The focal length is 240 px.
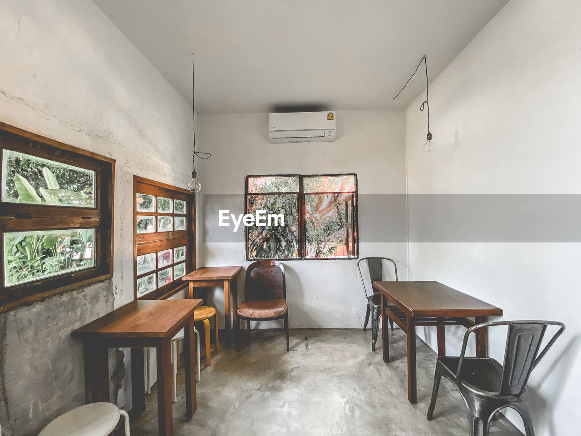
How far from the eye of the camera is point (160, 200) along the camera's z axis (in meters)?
2.52

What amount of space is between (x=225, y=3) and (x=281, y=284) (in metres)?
2.87

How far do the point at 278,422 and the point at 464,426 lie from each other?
4.33 ft

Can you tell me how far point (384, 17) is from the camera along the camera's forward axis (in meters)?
1.81

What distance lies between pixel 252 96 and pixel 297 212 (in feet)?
5.14

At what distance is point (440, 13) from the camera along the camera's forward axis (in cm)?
179

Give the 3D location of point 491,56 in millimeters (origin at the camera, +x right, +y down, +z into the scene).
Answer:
(1564, -1257, 1880)

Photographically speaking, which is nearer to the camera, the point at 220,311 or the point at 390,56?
the point at 390,56

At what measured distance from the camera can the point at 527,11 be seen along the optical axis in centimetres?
158

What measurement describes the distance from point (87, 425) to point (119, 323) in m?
0.52

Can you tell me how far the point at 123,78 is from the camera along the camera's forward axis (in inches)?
76.0

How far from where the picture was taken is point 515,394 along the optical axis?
138cm

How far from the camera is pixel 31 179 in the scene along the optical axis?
126cm

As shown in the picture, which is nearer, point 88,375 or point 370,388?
point 88,375

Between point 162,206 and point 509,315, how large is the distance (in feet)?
10.3

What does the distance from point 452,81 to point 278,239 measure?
2583 mm

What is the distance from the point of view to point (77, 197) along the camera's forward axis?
1.53 meters

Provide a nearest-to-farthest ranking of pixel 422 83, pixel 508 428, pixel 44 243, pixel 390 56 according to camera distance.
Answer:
pixel 44 243 < pixel 508 428 < pixel 390 56 < pixel 422 83

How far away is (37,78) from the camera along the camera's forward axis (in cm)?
127

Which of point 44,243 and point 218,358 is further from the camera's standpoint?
point 218,358

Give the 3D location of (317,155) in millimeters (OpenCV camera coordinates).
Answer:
(375, -866, 3355)

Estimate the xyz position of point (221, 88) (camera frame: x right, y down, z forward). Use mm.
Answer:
(-780, -1466, 2746)

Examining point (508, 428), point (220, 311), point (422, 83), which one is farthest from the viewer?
point (220, 311)
